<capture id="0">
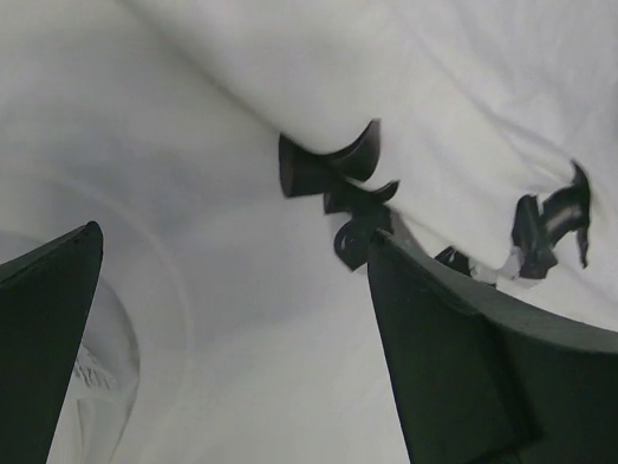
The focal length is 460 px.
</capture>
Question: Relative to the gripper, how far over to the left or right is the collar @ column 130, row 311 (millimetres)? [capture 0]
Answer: 46 mm to the left

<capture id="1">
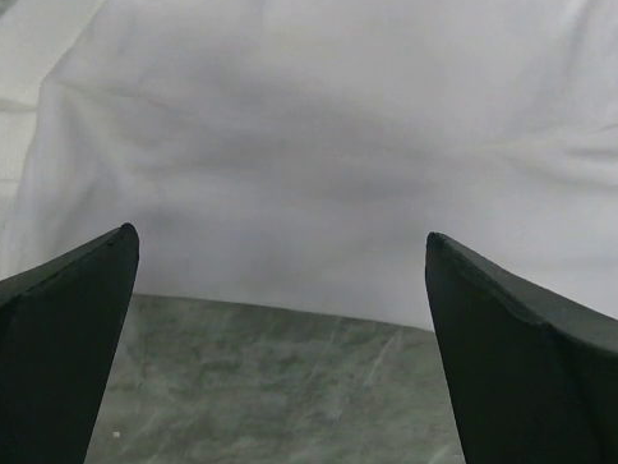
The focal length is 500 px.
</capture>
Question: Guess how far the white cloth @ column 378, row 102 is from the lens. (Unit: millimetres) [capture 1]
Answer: about 201 mm

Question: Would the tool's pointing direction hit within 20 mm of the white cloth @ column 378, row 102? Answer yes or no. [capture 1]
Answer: no

